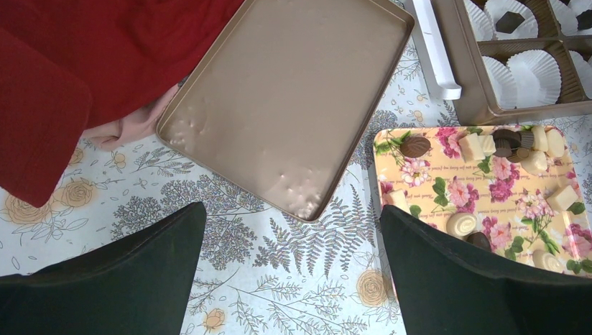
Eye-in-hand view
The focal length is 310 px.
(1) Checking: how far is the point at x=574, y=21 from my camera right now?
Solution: 47.6 centimetres
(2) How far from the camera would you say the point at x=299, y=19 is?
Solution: 40.3 centimetres
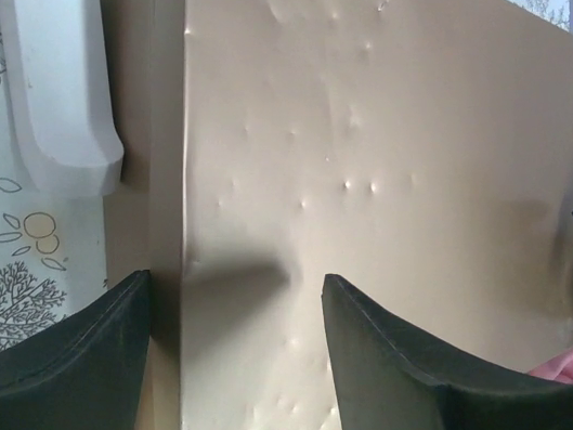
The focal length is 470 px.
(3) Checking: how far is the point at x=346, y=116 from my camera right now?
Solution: 17.0 centimetres
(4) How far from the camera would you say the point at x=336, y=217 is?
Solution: 17.1 centimetres
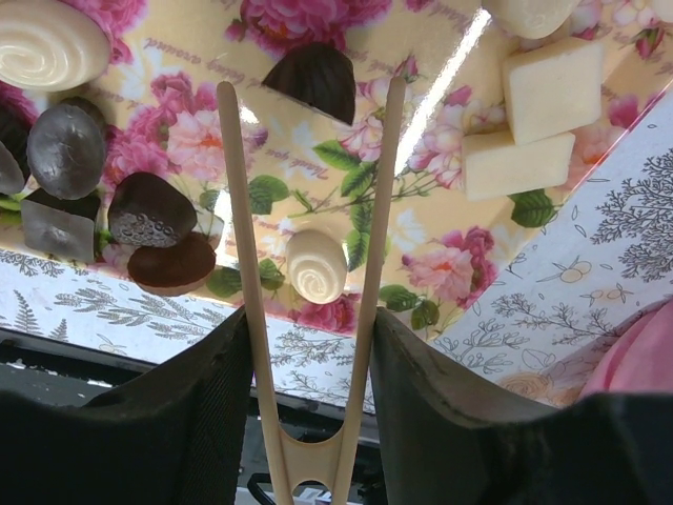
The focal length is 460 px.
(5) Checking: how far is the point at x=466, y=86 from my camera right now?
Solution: 15.7 centimetres
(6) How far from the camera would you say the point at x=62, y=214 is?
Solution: 16.7 centimetres
